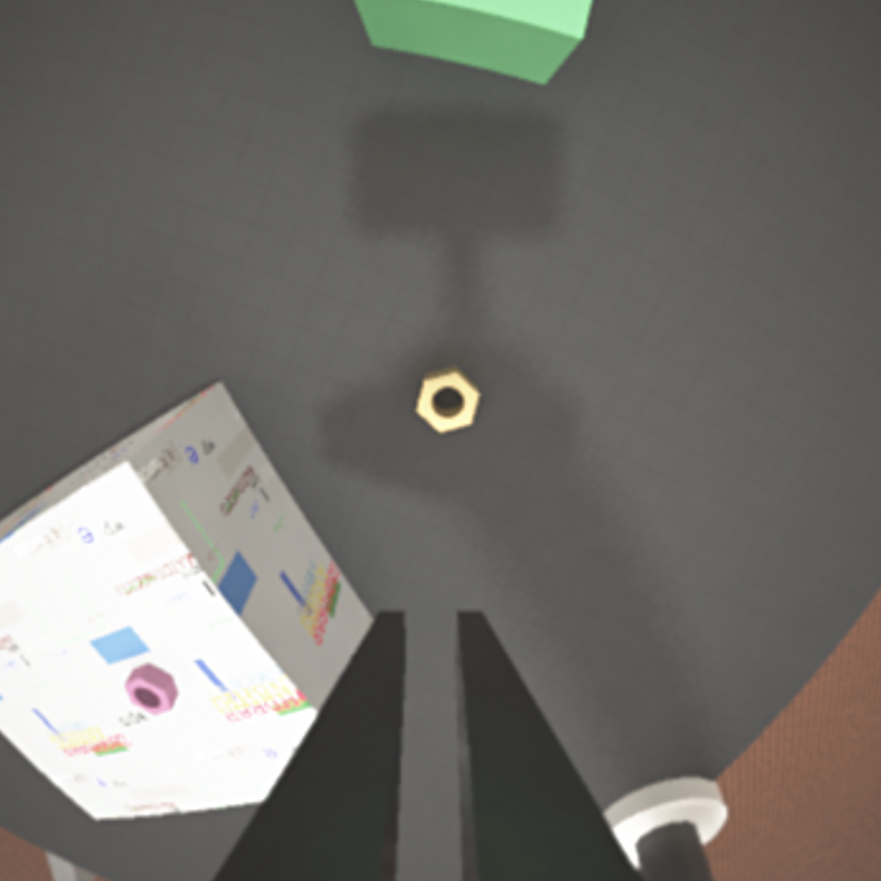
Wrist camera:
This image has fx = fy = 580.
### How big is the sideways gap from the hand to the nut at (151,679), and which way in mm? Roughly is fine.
About 91 millimetres to the left.

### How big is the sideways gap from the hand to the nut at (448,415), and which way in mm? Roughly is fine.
About 6 millimetres to the right.

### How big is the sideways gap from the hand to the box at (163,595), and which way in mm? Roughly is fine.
About 80 millimetres to the left.

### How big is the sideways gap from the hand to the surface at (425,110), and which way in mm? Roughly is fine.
About 2 millimetres to the left.

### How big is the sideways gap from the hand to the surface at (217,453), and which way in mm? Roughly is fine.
About 73 millimetres to the left.

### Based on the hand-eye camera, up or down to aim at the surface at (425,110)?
Go up to aim at the surface at (425,110).

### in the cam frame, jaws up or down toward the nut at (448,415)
Up in the wrist-cam view.

